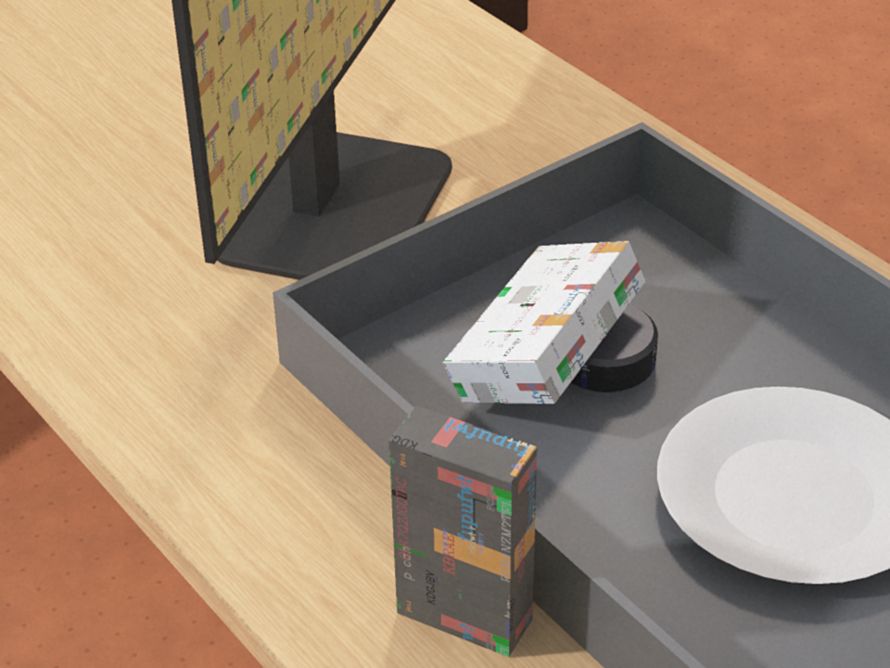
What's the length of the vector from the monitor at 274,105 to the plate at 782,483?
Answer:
About 0.50 m.
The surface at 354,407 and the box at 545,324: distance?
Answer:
About 0.16 m.
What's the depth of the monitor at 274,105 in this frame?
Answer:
About 1.42 m.
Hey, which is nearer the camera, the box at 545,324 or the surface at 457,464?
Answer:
The surface at 457,464.
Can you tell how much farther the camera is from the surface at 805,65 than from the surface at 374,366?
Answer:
About 1.50 m.
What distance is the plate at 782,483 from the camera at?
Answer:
About 1.34 m.
